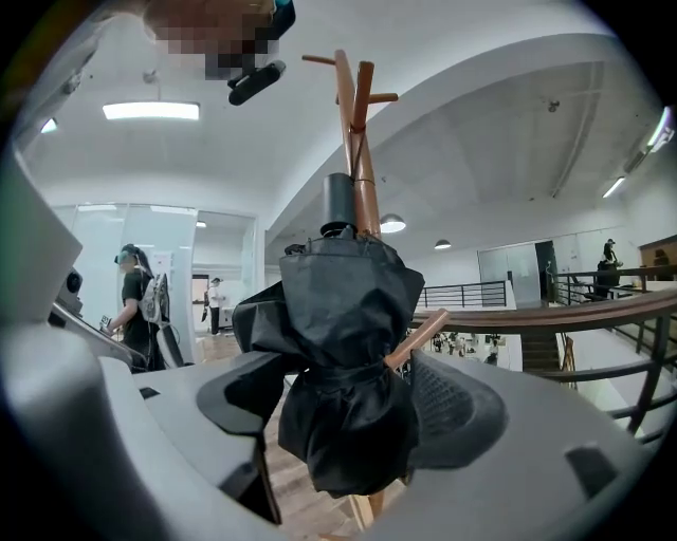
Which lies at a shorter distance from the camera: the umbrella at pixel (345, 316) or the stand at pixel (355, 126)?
The umbrella
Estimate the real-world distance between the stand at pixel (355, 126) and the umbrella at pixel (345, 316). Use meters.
0.25 meters
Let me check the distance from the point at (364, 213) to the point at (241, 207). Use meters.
2.99 meters
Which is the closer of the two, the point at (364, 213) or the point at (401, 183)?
The point at (364, 213)
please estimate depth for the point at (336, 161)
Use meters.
1.30 meters
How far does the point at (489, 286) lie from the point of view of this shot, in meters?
4.25 meters
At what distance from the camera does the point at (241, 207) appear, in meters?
2.39 meters
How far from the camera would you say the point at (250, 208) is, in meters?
2.48 meters
